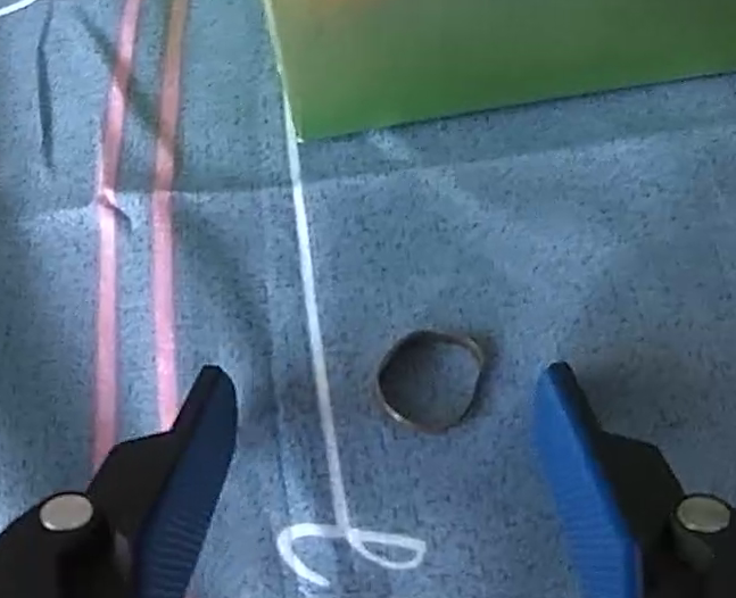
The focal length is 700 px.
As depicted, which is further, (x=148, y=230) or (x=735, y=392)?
(x=148, y=230)

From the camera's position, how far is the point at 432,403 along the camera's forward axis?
5.19 inches

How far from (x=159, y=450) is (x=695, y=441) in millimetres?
97

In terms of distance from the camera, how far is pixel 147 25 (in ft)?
0.60

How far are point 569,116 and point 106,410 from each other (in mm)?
123

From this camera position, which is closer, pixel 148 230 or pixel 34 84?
pixel 148 230

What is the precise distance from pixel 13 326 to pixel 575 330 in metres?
0.12

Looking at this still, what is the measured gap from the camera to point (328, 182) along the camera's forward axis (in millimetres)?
155

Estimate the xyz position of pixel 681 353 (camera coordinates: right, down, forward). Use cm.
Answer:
(6.3, 1.2, 13.1)

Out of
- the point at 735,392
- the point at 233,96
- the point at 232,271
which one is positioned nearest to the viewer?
the point at 735,392

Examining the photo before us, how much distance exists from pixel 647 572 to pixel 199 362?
0.10 m

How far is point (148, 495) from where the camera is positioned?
0.279 feet

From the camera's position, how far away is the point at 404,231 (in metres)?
0.15

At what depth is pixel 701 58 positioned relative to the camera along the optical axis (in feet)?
0.50

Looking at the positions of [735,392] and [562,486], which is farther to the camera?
[735,392]

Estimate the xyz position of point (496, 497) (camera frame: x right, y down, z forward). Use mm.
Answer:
(23, 37, 123)

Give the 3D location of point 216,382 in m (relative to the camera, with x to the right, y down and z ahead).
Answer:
(-0.025, 0.014, 0.116)

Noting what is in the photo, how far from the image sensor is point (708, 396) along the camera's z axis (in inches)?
5.00

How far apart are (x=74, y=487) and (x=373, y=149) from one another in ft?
0.32

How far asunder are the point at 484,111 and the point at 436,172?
21 millimetres

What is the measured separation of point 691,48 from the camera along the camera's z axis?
0.482ft

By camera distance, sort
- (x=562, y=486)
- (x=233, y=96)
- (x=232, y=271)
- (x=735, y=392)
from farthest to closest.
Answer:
1. (x=233, y=96)
2. (x=232, y=271)
3. (x=735, y=392)
4. (x=562, y=486)

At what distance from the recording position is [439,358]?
0.14 metres
